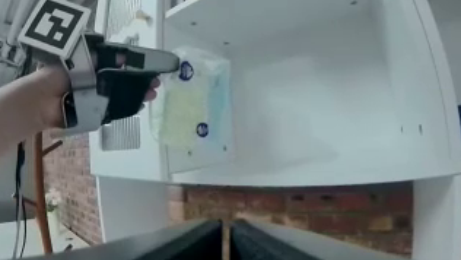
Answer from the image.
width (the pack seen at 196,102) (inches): 4
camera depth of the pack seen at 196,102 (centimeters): 32
